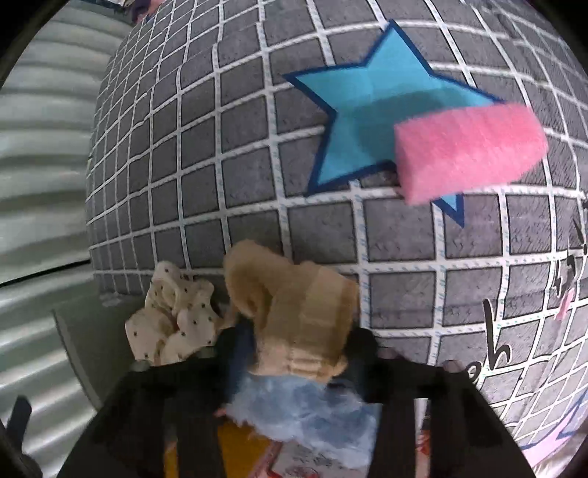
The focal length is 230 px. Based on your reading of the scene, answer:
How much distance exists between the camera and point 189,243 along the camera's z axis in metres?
0.156

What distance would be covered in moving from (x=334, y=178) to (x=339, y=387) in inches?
4.60

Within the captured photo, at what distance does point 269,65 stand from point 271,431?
9.22 inches

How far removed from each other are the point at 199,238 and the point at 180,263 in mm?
32

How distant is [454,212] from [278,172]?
0.323 ft

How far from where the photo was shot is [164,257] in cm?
16.9

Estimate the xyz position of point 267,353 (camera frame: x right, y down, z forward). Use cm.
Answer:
(-1.2, 4.4, 9.1)

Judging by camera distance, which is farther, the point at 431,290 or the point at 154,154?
the point at 154,154

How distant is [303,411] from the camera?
4.11 inches

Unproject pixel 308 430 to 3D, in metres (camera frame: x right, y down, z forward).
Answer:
(0.007, 0.102, 0.100)

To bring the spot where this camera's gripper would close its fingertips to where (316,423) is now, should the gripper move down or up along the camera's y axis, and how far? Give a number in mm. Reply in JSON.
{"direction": "down", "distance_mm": 59}

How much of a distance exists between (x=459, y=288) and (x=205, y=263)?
0.162 meters

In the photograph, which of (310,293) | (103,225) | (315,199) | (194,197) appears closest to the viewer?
(310,293)

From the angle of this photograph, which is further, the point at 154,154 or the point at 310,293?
the point at 154,154

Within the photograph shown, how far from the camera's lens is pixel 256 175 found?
0.421 feet

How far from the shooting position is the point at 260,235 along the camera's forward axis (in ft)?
0.438

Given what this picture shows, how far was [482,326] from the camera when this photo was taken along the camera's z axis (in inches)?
3.62

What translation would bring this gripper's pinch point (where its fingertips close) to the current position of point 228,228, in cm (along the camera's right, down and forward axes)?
(-4.5, -5.2, 1.2)

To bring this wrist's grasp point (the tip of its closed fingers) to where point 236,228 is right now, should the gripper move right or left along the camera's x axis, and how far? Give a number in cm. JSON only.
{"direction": "left", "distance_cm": 3.9}

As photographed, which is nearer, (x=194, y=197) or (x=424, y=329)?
(x=424, y=329)

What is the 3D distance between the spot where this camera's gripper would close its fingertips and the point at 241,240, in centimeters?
5.7

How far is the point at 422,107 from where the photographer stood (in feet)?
0.290

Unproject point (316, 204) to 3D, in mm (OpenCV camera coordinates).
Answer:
(11, -25, 119)

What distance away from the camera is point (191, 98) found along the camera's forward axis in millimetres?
138

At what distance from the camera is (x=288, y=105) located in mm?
114

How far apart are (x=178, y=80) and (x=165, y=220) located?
132 millimetres

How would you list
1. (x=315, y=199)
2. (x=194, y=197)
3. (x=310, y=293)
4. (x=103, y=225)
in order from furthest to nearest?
(x=103, y=225)
(x=194, y=197)
(x=315, y=199)
(x=310, y=293)
